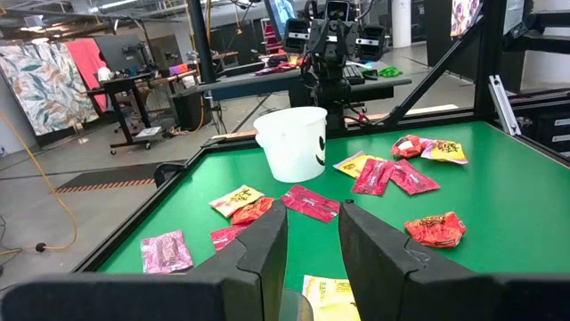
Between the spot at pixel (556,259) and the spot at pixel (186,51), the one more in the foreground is the spot at pixel (556,259).
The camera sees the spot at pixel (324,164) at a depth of 0.58 m.
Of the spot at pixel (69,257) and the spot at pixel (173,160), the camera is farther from the spot at pixel (173,160).
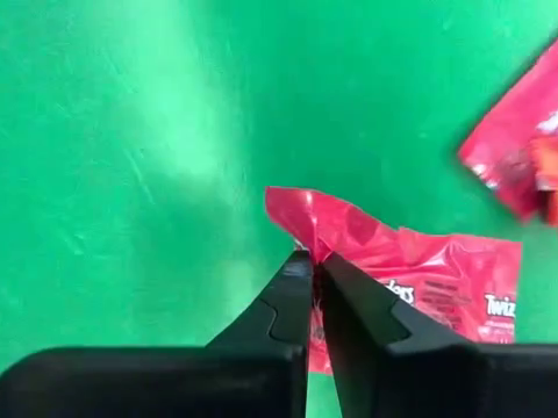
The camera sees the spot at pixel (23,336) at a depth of 0.18 m.
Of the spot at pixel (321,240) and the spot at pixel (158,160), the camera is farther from the spot at pixel (158,160).
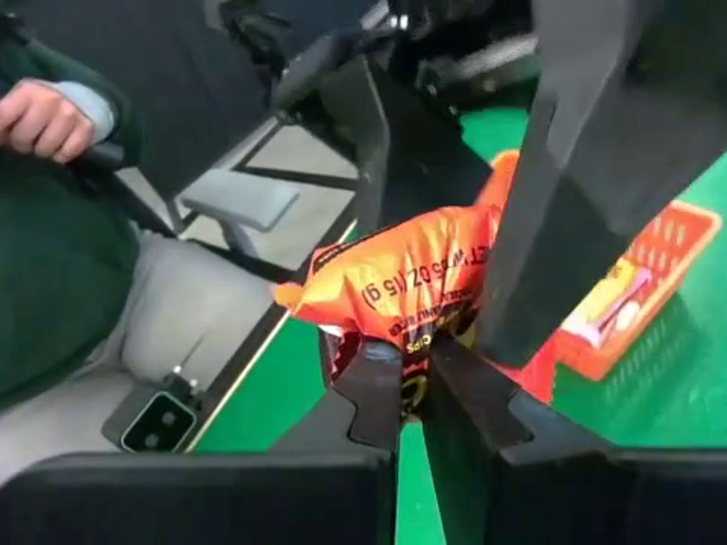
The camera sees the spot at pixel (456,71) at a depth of 0.15 m.
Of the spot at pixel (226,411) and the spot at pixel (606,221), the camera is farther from the spot at pixel (226,411).
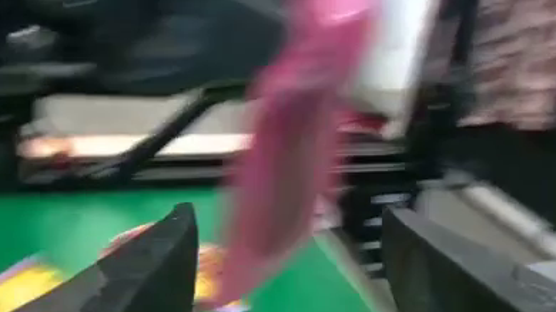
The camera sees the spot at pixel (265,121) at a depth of 0.13 m.
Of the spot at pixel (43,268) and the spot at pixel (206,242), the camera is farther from the spot at pixel (206,242).
